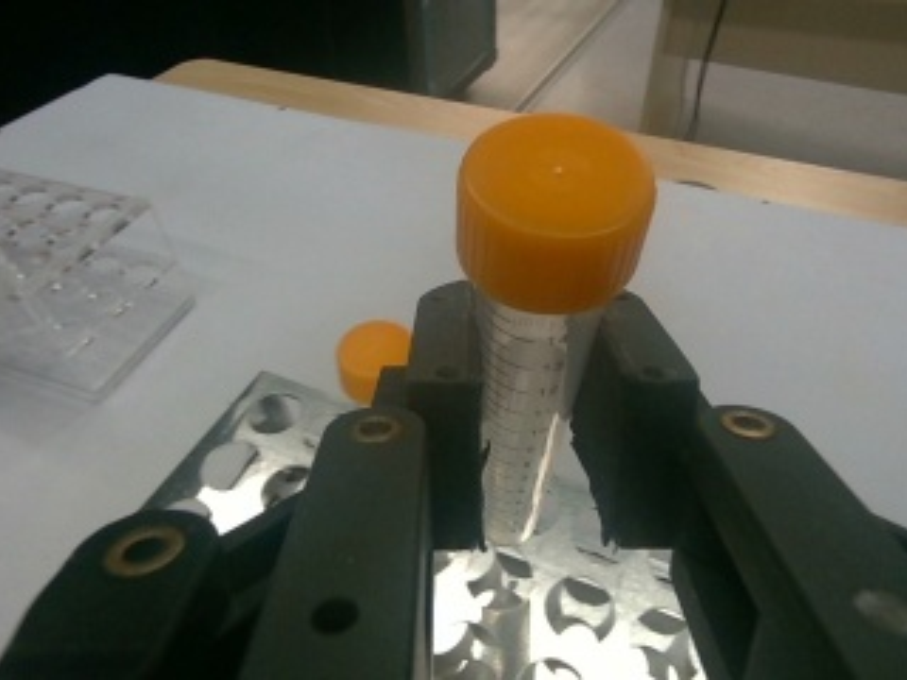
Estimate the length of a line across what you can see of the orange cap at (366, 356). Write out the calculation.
Physical size ≈ 2.1 cm
Edge pixels: (342, 384), (397, 324)
Apparent size = √((397 − 342)² + (384 − 324)²) = 81 px
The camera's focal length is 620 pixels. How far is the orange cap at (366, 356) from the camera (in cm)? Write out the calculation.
Depth = focal length × physical size / apparent size = 620 × 2.1 / 81 = 16.1 cm
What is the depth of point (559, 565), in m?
0.17
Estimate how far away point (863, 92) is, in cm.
203.7
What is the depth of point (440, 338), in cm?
8.5
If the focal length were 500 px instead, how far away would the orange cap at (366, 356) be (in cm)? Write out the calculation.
Depth = focal length × physical size / apparent size = 500 × 2.1 / 81 = 13.0 cm
